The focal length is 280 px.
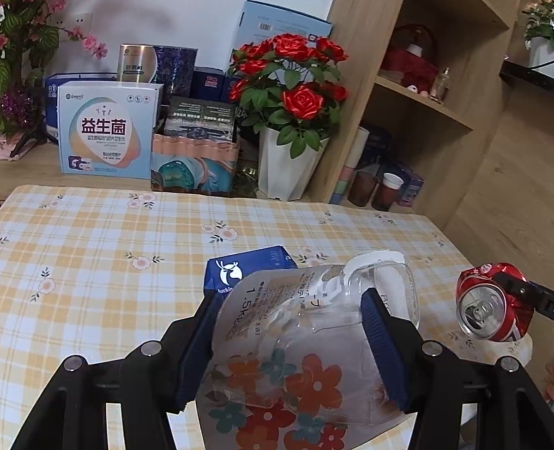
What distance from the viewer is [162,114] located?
2.173ft

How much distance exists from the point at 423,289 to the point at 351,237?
20.4 cm

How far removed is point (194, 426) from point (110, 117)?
0.637 metres

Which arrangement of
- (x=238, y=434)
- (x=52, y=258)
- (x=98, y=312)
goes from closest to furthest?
(x=238, y=434), (x=98, y=312), (x=52, y=258)

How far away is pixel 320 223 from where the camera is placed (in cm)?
65.6

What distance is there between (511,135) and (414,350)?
0.966 meters

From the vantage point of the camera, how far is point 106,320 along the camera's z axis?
1.046ft

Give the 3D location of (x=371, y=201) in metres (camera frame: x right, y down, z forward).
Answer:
(0.305, -0.077, 0.882)

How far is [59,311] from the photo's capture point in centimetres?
29.7

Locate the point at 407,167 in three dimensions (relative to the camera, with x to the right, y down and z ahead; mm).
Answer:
(478, -210, 953)

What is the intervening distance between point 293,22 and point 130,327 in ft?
2.748

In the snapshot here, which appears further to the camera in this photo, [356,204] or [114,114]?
[356,204]

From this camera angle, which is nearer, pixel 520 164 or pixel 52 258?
pixel 52 258

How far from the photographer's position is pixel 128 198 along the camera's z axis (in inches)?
21.37

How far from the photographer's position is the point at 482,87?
63.2 centimetres

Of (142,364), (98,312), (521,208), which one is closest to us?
(142,364)

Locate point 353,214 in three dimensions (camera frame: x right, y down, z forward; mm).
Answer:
(202, -27, 732)

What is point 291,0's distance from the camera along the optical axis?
690 millimetres

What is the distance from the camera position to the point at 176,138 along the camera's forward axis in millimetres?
562

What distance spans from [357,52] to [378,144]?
1.476ft

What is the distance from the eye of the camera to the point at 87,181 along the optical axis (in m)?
0.597

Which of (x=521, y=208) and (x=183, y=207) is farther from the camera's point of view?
(x=521, y=208)

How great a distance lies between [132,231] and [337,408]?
0.465 m
